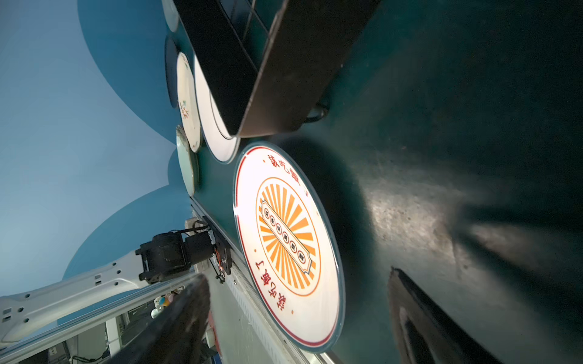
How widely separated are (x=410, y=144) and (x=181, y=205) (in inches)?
31.89

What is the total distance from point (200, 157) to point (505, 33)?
0.55 meters

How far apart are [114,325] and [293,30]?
1.05 metres

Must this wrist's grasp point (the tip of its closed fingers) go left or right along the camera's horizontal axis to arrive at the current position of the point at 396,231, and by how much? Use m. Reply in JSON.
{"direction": "right", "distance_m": 0.066}

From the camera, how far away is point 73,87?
0.56 m

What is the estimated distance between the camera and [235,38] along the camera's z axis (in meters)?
0.20

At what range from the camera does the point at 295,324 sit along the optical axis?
0.22m

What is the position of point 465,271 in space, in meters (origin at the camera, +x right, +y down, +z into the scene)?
(0.086, 0.049, 0.103)

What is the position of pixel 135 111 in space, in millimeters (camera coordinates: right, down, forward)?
(-492, -161, 639)

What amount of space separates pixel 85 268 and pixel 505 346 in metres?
0.91

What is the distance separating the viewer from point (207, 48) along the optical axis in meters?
0.17

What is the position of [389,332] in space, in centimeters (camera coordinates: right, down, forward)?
(6.8, 11.0, 14.5)

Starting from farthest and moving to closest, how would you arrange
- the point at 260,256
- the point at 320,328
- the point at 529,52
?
the point at 260,256 > the point at 320,328 > the point at 529,52

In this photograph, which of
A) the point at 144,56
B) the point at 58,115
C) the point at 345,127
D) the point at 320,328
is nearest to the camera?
the point at 345,127

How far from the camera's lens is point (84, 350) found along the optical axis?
0.68 metres

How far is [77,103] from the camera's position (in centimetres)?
56.5

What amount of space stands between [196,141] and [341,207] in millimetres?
429

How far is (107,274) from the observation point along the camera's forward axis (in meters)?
0.36

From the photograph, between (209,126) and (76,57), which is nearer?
(209,126)

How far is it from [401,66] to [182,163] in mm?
684

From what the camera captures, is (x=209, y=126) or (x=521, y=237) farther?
(x=209, y=126)

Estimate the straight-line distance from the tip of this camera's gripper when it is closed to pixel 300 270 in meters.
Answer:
0.13

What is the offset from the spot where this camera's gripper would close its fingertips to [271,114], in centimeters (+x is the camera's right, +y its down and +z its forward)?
(-1.2, -8.0, 2.9)

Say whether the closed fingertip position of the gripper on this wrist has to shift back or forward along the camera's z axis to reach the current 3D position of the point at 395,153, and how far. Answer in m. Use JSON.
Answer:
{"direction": "forward", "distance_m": 0.028}

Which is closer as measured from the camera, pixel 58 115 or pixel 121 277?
pixel 121 277

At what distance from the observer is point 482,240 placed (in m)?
0.10

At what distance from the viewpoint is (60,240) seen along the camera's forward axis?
1.895 ft
